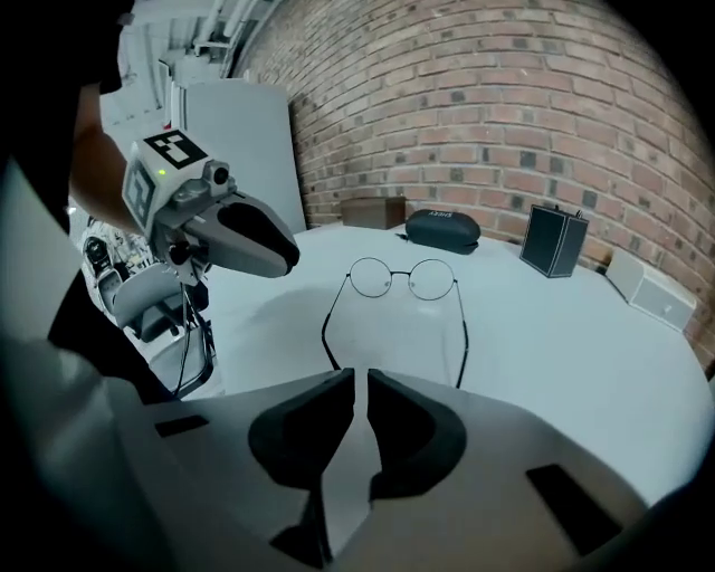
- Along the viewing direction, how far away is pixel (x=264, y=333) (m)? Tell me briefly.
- Pixel (x=264, y=333) is at a depth of 0.182 m.
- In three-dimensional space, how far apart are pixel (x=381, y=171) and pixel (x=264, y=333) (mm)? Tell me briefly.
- The straight-line distance between pixel (x=381, y=171) and pixel (x=264, y=333) is 624 mm.
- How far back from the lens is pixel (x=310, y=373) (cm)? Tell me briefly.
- Pixel (x=310, y=373) appears at a camera distance of 13.6 cm.
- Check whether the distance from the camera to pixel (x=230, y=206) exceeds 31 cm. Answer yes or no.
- no
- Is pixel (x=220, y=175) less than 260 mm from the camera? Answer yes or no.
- yes
